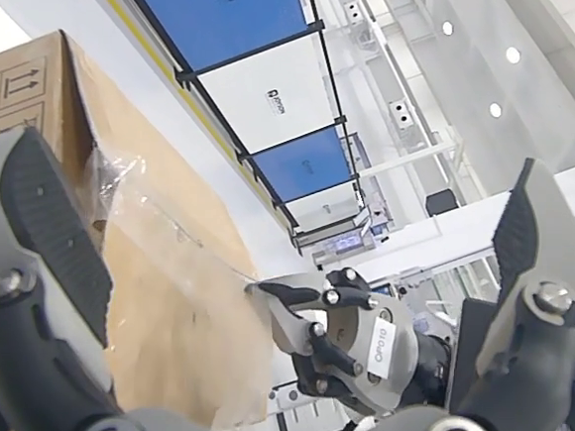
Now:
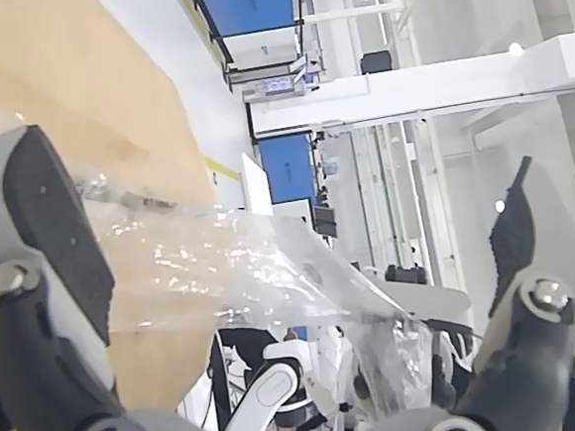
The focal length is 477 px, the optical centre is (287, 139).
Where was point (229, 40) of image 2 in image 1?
[291, 204]
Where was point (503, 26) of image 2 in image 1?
[563, 143]
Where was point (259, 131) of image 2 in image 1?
hidden
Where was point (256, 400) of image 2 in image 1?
out of view
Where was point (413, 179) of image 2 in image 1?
hidden
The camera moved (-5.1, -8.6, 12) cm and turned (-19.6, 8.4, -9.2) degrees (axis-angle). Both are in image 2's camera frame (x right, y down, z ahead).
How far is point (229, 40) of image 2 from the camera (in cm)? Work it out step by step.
Same point in image 1: (291, 204)
Lens distortion: small
With the camera's turn undone = (291, 204) rotated by (19.6, -8.4, 9.2) degrees = (223, 33)
Parallax in y = 33 - 40 = -7 px, too small to triangulate
Estimated depth: about 530.3 cm
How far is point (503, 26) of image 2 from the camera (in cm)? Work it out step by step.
Same point in image 1: (563, 143)
Lens distortion: small
With the camera's turn undone = (563, 143) rotated by (19.6, -8.4, 9.2) degrees = (494, 19)
Parallax in x = 494 - 503 = -9 px, too small to triangulate
Estimated depth: about 613.9 cm
